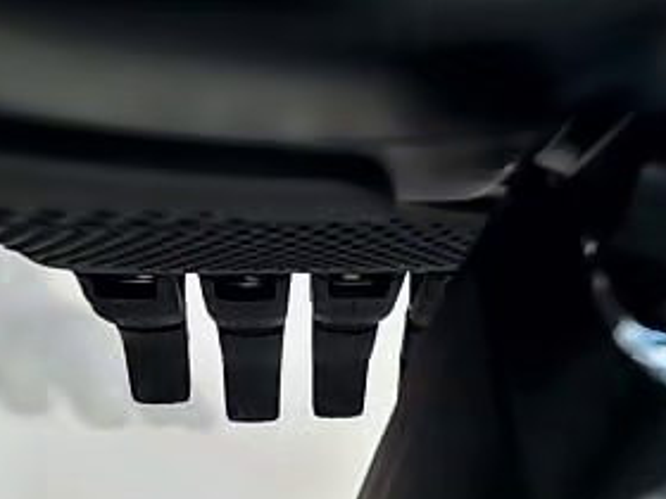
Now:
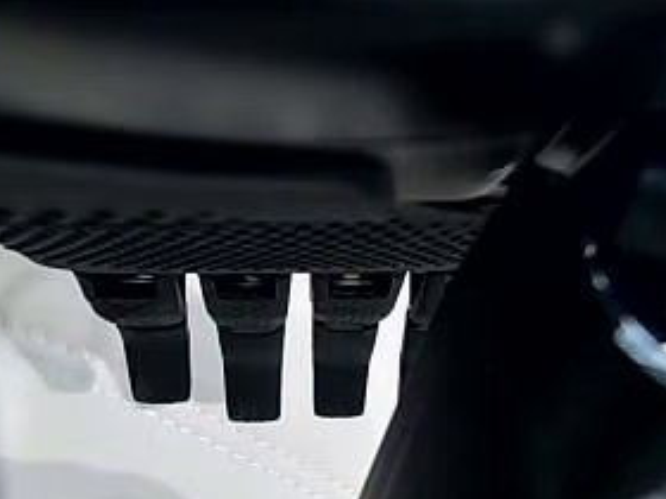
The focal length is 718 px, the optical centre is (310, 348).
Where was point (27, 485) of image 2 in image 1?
out of view
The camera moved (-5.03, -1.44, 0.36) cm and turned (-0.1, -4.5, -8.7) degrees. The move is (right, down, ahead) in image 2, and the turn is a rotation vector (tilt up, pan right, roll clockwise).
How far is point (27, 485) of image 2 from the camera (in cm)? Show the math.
Same point in image 1: out of view, so can't triangulate
Depth: about 20.7 cm
